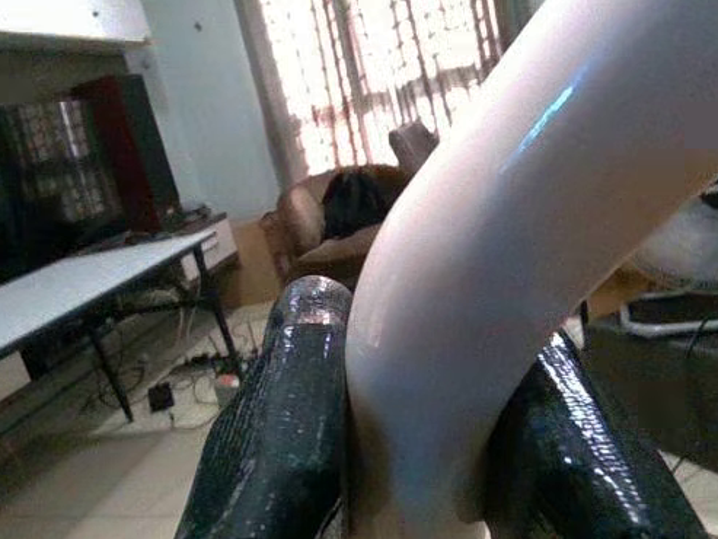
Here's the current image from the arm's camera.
The point at (715,274) and the point at (392,517) differ in depth, and the closer of them is the point at (392,517).
A straight line from the point at (364,463) to the point at (492,443) would be 16 mm long.
The depth of the point at (391,437) is 68 mm.
The point at (715,274) and the point at (391,437) are 1273 mm apart.
The real-world distance between the point at (442,440) and the point at (392,517) is approximately 14 mm.
